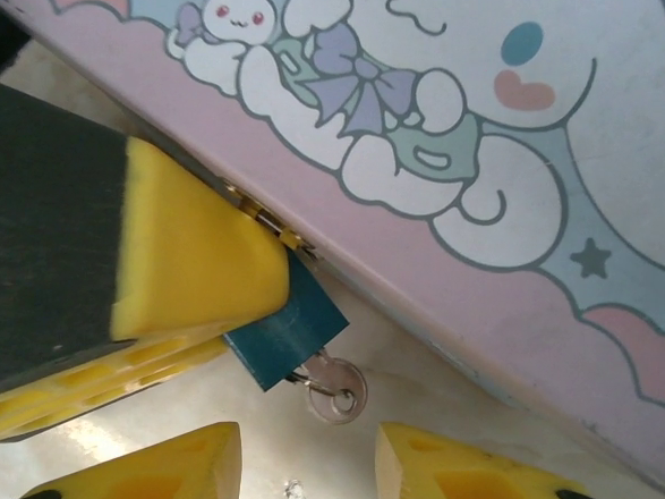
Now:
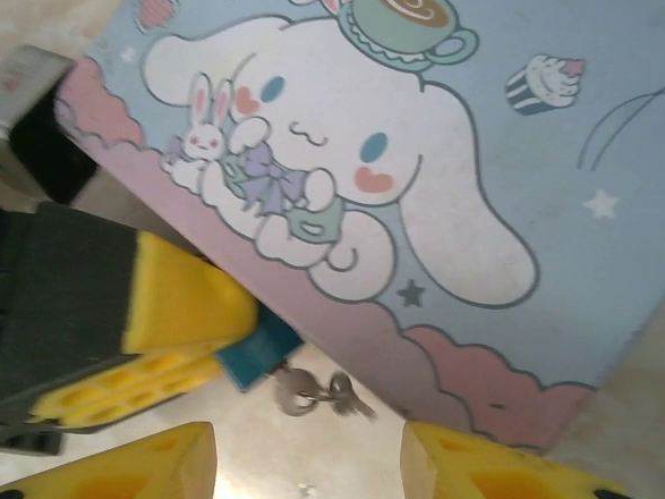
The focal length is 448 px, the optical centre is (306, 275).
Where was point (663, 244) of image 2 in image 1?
out of view
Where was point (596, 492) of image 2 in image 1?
on the gripper
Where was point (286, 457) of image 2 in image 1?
[266, 451]
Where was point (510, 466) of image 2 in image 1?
on the gripper
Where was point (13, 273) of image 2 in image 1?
out of view
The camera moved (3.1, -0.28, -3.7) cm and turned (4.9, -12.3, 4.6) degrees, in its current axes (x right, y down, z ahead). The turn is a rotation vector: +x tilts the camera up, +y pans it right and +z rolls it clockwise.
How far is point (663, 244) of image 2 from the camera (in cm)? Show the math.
Same point in image 1: out of view, so can't triangulate
Depth ≈ 8.4 cm
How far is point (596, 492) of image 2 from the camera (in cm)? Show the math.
Same point in image 1: it moves with the camera, so can't triangulate
Depth ≈ 6.3 cm
